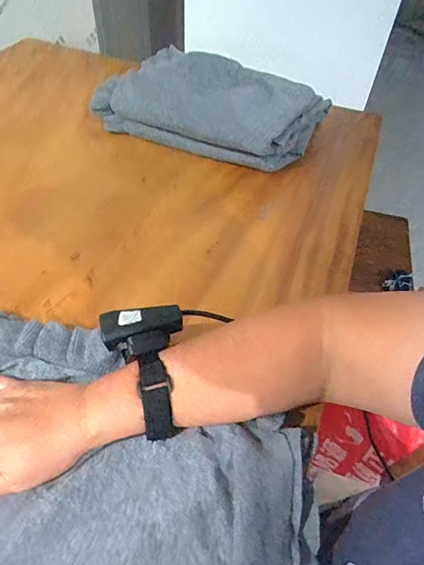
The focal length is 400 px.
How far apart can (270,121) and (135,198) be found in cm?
21.8

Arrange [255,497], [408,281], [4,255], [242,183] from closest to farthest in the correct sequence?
[255,497] → [4,255] → [242,183] → [408,281]

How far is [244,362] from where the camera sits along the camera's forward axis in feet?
1.05

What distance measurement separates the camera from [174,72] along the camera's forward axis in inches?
25.99

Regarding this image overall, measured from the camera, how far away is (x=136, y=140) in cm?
64.9

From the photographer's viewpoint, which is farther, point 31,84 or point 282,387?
point 31,84

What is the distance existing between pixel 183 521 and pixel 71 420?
112 millimetres

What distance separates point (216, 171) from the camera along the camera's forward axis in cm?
58.9

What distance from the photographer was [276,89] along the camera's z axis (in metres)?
0.59

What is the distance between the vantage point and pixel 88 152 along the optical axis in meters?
0.65

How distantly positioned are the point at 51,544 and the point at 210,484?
119 mm

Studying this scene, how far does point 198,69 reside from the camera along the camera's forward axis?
0.67 m

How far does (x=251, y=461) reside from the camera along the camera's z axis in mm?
311

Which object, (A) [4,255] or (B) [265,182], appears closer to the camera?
(A) [4,255]

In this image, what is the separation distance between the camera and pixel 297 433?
13.16 inches

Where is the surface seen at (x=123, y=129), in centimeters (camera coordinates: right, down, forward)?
(-14.5, -24.9, 65.6)

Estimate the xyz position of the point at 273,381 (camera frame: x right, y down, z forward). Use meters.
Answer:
(0.049, 0.079, 0.320)

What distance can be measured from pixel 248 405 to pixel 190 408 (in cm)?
4.6

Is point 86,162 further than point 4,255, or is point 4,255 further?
point 86,162

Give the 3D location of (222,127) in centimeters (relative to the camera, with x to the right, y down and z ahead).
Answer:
(1.6, -22.2, 57.6)

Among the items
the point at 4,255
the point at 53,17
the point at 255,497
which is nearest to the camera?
the point at 255,497

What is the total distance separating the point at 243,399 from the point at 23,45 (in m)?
1.01

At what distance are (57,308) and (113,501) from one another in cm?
21.3
